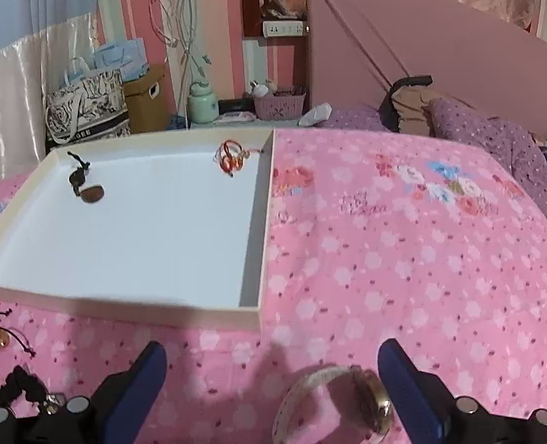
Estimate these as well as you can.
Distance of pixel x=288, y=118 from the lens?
111.9 centimetres.

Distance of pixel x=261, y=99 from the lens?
109.1 centimetres.

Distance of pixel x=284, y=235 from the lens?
27.6 centimetres.

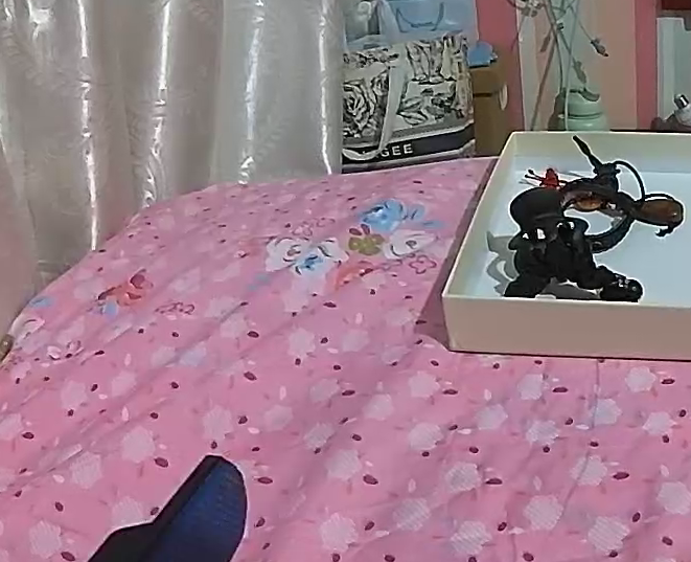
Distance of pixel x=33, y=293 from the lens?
47.8 centimetres.

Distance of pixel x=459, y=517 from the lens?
24.0 centimetres.

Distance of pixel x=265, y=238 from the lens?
48.1 centimetres.

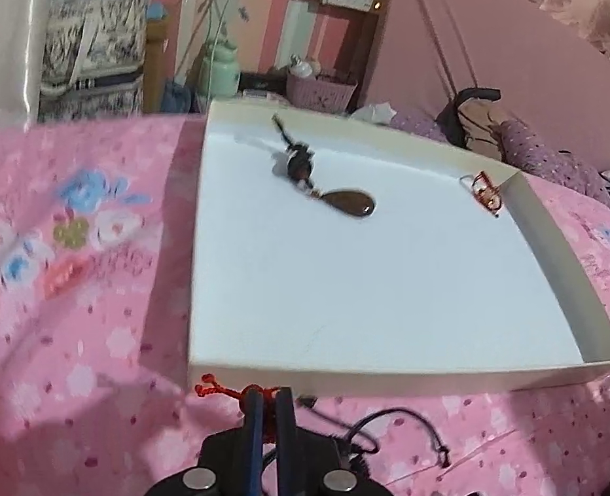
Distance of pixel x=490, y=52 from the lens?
110.7 centimetres.

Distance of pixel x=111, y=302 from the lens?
19.5 centimetres.

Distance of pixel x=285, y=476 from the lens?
7.6 centimetres.

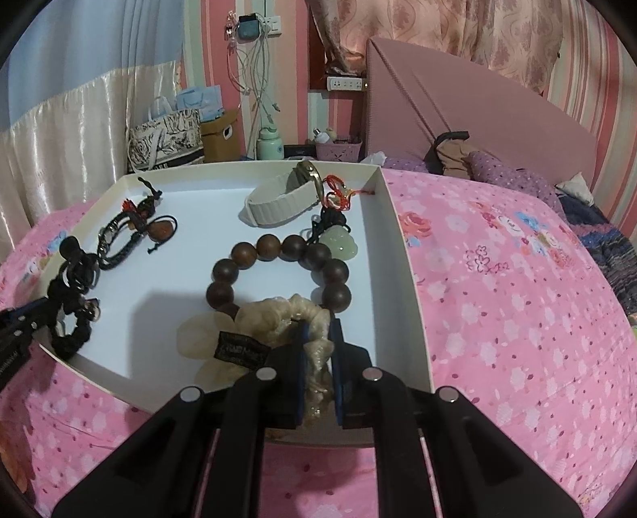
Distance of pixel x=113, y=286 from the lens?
16.6 centimetres.

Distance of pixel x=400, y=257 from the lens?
16.0 centimetres.

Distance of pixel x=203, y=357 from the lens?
12.5 centimetres.

